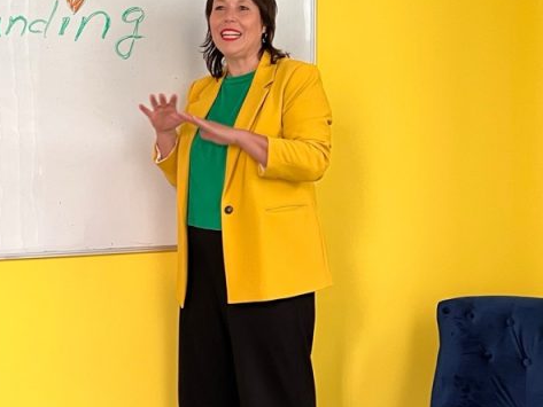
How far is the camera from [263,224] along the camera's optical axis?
2.36 metres

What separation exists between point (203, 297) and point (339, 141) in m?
0.71

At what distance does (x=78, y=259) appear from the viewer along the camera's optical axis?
2.60 meters

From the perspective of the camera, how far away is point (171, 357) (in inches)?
108

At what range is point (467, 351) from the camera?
108 inches

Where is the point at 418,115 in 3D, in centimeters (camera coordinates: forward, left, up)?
(299, -46, 28)

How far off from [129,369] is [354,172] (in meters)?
0.91

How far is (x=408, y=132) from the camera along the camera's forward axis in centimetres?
298

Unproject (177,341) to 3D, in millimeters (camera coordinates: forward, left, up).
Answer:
(2731, 276, -402)

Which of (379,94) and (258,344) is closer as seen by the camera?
(258,344)

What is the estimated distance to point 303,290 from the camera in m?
2.41

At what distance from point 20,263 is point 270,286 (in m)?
0.71

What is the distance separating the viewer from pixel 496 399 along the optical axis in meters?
2.72

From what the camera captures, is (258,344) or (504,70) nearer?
(258,344)

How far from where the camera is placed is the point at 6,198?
250 centimetres

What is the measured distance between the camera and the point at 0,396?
8.32 ft

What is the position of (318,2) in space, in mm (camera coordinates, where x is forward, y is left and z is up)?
(2840, -139, 604)

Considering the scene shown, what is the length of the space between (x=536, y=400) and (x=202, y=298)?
0.97 meters

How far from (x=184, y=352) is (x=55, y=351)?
0.37 meters

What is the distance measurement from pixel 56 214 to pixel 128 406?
1.96ft

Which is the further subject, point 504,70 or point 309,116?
point 504,70
